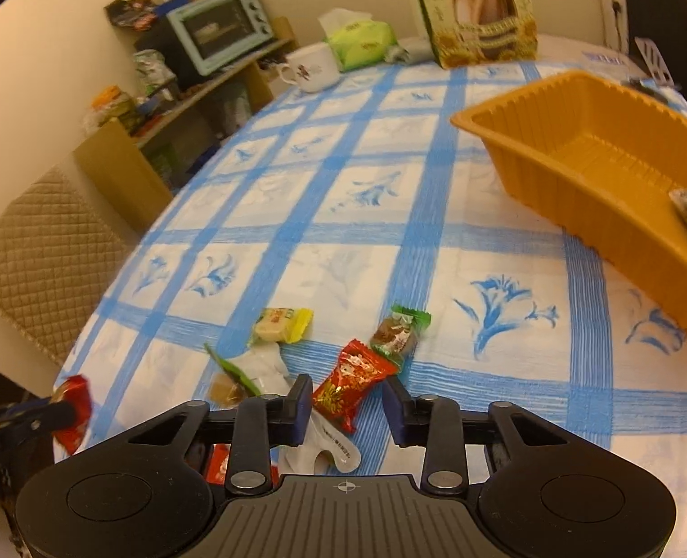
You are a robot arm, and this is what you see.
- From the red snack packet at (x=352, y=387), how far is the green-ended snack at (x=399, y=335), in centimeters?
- 3.9 centimeters
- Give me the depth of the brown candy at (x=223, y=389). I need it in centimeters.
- 20.1 centimeters
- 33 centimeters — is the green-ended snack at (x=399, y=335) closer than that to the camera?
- yes
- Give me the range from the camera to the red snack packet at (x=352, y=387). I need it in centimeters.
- 16.6 centimeters
